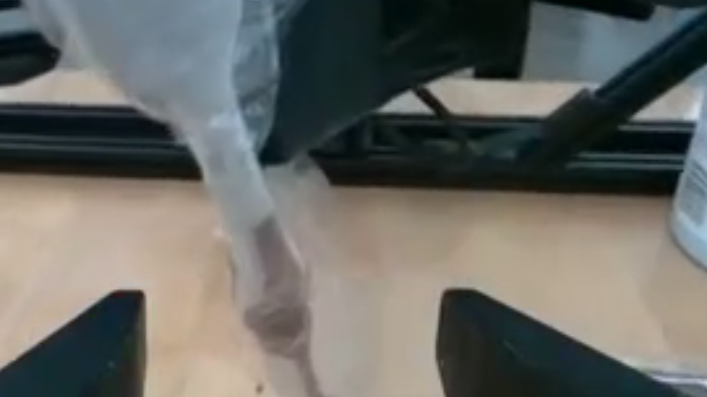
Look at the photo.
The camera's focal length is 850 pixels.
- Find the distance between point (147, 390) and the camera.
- 389 millimetres
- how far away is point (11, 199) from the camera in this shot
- 520 millimetres
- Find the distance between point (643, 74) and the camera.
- 534 millimetres
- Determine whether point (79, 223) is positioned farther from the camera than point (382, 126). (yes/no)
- no
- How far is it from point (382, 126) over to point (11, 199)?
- 252 millimetres
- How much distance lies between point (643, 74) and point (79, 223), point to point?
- 350 millimetres
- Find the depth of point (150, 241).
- 491 millimetres
